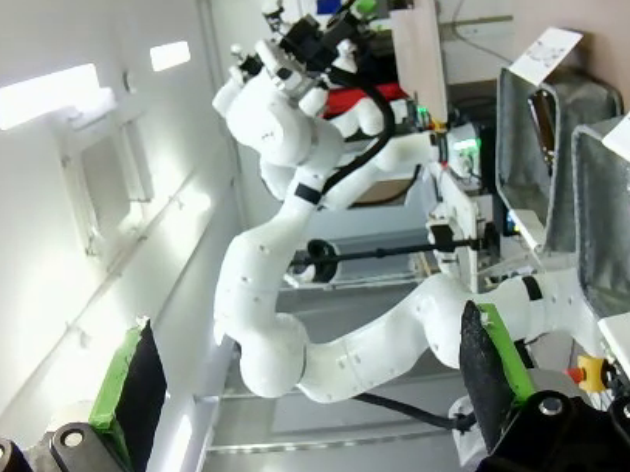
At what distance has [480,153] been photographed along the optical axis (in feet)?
5.462

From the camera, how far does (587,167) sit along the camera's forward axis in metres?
0.559

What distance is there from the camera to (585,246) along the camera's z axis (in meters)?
0.590

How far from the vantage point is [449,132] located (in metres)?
1.745

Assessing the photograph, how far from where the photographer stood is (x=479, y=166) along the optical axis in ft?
5.501

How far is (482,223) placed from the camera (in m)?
1.695

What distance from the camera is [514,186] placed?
33.34 inches

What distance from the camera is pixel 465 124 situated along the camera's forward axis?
168.8cm
